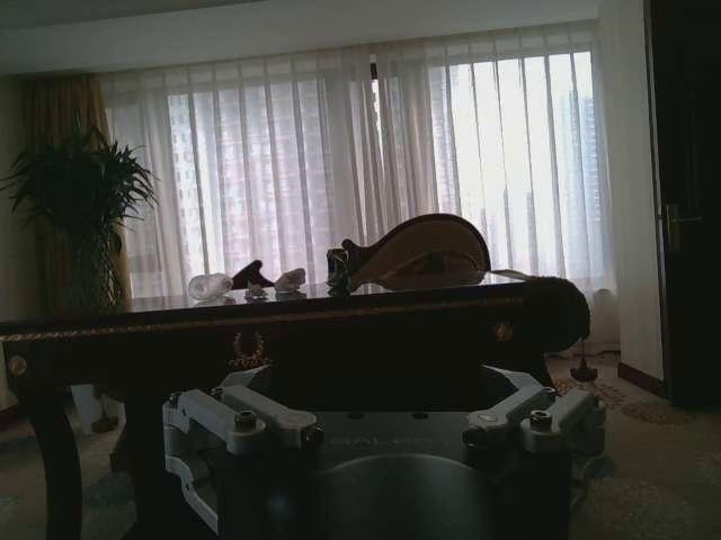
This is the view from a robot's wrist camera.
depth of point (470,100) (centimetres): 306
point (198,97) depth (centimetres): 312
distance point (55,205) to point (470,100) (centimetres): 266
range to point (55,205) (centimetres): 237
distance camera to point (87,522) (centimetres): 157
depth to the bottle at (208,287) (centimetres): 106
